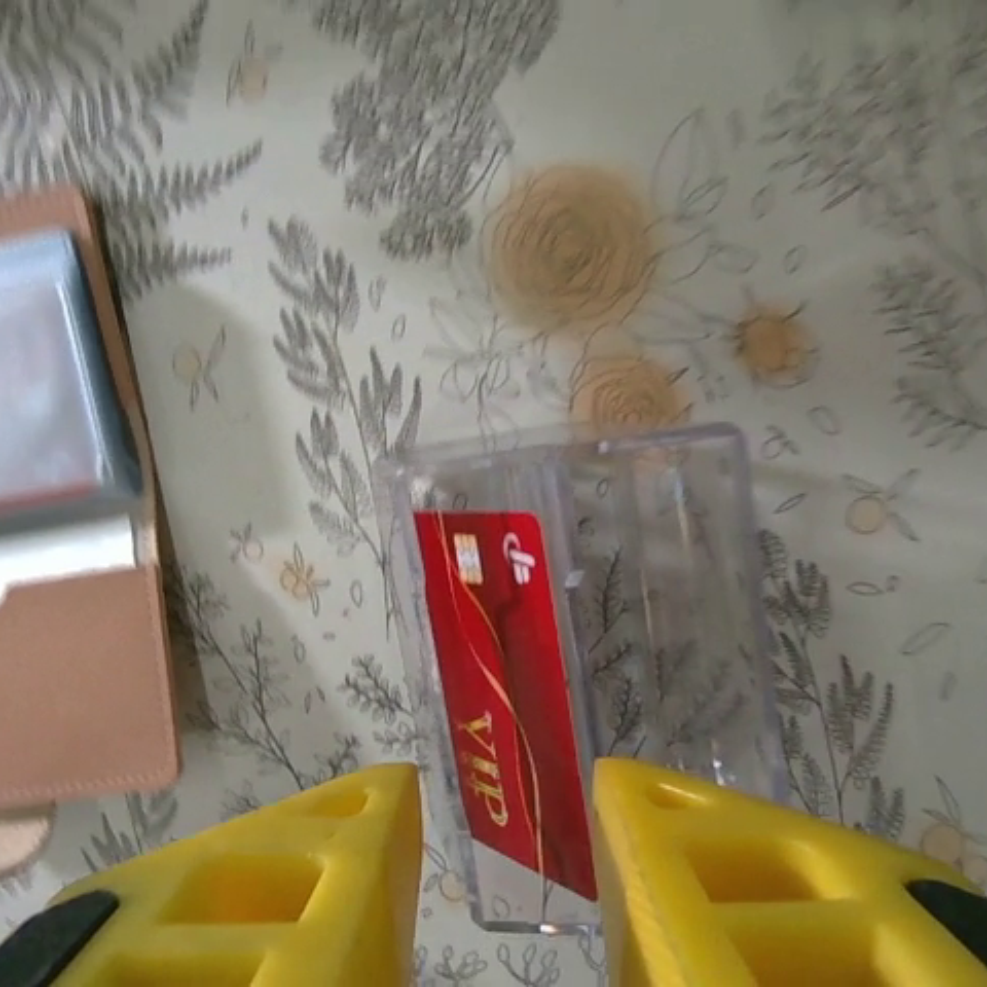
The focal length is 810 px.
- Side offset from my fingertips to the stitched tan card holder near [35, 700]?
- 4.9 inches left
- Still short of the red credit card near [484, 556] after the jaws advance 6 inches straight ahead?
- No
- Along the tool's pointing axis, how far past the tip is the stitched tan card holder?
- 4.0 inches
